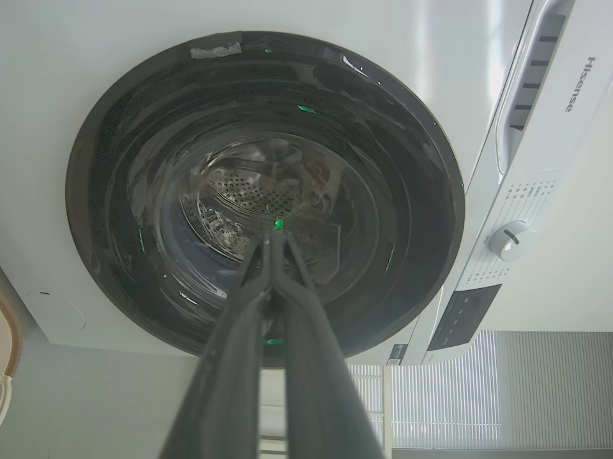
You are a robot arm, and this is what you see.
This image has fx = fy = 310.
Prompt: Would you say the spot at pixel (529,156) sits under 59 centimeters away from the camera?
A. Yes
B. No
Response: A

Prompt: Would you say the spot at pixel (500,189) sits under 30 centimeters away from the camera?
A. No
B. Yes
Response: A

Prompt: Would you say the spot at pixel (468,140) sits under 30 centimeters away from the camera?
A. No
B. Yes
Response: A

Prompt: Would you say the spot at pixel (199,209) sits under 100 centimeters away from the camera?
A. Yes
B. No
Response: A

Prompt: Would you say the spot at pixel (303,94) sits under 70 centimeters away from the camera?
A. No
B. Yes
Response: B

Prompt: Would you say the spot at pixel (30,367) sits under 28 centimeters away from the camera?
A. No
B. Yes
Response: A

